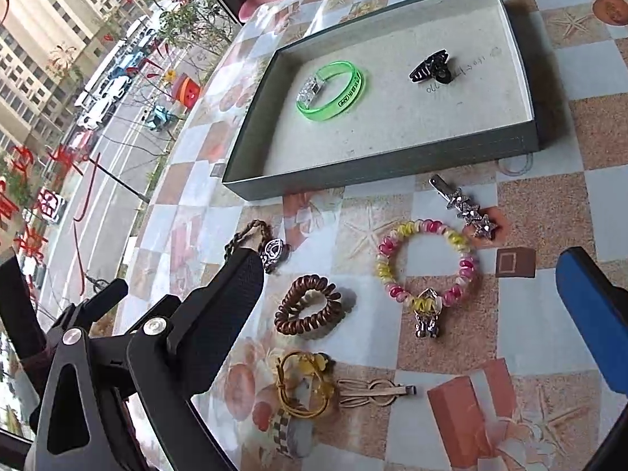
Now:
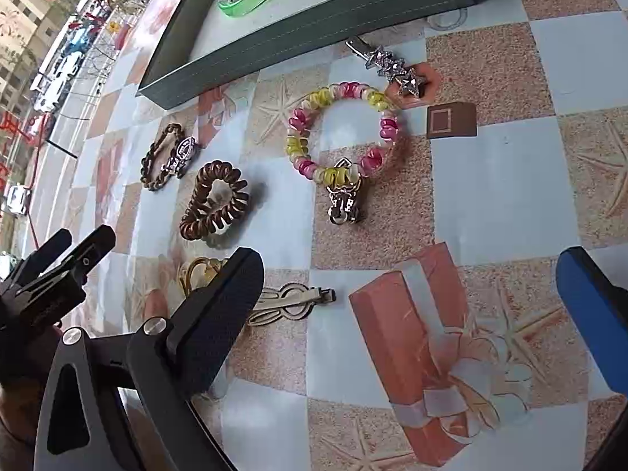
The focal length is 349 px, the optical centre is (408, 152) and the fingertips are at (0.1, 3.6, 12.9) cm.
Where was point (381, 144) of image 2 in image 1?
[460, 282]
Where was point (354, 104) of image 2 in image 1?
[435, 238]
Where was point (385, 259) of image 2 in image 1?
[457, 367]
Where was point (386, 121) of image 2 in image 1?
[464, 262]
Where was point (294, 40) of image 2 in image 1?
[379, 168]
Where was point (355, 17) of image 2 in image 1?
[435, 157]
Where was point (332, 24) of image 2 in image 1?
[414, 160]
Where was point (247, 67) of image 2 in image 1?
[333, 183]
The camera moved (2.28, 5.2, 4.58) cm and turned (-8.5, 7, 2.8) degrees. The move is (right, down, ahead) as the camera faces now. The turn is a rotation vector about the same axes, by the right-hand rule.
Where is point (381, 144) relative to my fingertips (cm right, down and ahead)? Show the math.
Match in image 1: (460, 282)
Lens distortion: too large to triangulate
Depth ~ 16.8 cm
Right of the camera = (x - centre x) * depth / focal length = (381 - 408) * 16.8 / 349 = -1.3 cm
Down from the camera = (y - centre y) * depth / focal length = (144 - 152) * 16.8 / 349 = -0.4 cm
From the fingertips = (right, down, depth) - fingertips = (-1.3, -0.4, 16.8) - (0.1, 3.6, 12.9) = (-1.4, -4.0, 3.9) cm
If I closed now, would that point be between the fingertips? no
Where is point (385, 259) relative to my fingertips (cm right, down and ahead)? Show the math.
Match in image 1: (457, 367)
Lens distortion: too large to triangulate
Depth ~ 15.4 cm
Right of the camera ~ -1.0 cm
Down from the camera ~ 4.9 cm
From the fingertips = (right, down, depth) - fingertips = (-1.0, 4.9, 15.4) - (0.1, 3.6, 12.9) = (-1.1, 1.3, 2.5) cm
If I closed now, would that point be between the fingertips? no
